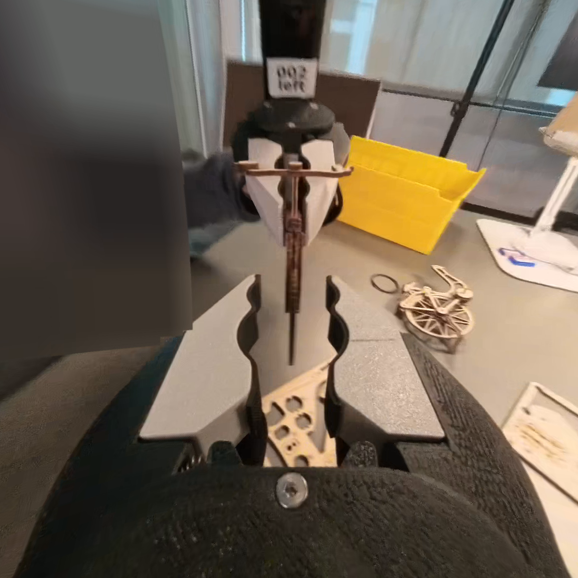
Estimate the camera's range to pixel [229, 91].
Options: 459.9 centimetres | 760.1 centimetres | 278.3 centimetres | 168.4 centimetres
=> 278.3 centimetres
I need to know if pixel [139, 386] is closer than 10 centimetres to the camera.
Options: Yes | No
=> Yes
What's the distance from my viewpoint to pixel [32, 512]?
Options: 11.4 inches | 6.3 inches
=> 6.3 inches
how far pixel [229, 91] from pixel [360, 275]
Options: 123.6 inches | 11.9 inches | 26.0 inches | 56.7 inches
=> 123.6 inches
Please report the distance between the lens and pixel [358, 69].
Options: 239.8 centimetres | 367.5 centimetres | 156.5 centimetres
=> 239.8 centimetres
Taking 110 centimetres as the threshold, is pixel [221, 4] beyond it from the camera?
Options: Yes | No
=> Yes
